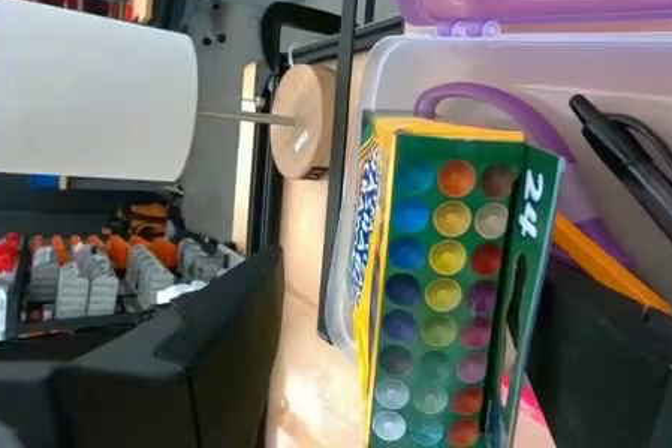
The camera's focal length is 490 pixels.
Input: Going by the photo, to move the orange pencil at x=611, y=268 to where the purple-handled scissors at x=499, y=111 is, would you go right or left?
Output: Left
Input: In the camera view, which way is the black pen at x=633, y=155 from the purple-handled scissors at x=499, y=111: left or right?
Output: Right
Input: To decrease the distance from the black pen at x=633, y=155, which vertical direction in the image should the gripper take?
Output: Up
